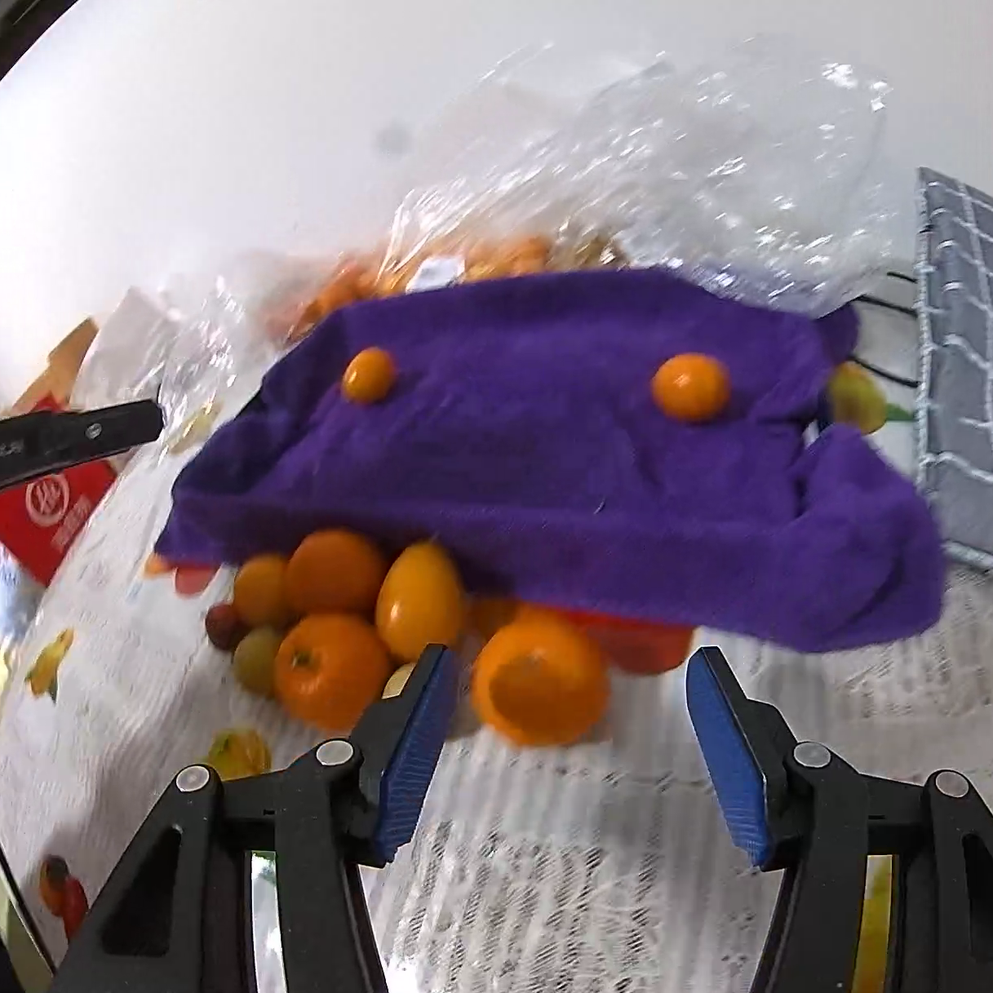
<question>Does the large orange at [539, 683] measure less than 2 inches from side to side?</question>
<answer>yes</answer>
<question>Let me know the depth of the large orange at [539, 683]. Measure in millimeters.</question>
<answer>137 millimeters</answer>
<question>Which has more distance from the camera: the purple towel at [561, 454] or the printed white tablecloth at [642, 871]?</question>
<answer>the purple towel</answer>
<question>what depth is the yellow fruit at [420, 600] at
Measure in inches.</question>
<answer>6.3 inches</answer>
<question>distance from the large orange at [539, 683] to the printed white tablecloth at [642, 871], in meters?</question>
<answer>0.063 meters</answer>
